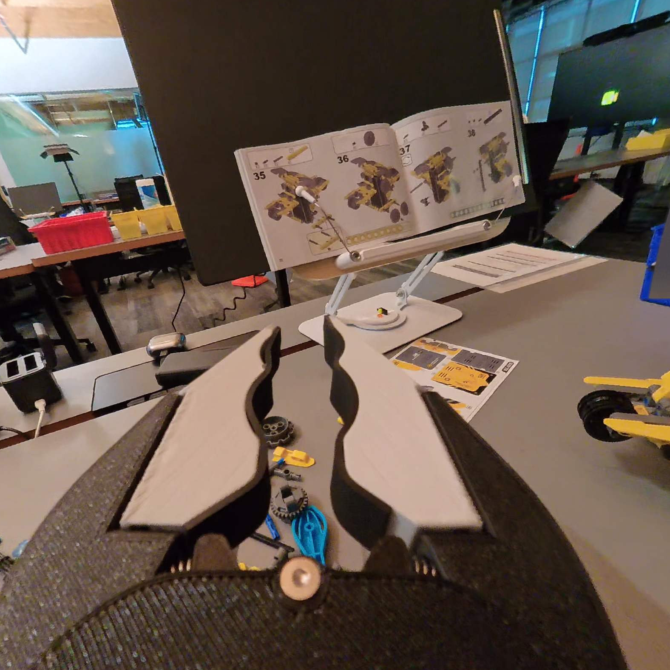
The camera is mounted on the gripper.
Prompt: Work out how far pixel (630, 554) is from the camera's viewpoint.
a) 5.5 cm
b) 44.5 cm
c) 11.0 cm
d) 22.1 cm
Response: d) 22.1 cm

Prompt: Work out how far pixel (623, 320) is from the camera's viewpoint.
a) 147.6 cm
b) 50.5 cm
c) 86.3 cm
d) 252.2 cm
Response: b) 50.5 cm

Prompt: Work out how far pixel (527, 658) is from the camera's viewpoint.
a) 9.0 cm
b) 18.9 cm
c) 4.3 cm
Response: c) 4.3 cm

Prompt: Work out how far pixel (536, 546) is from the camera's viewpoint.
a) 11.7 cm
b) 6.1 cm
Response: b) 6.1 cm

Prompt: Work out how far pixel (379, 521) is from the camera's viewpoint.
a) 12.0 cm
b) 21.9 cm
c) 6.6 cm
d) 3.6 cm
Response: c) 6.6 cm

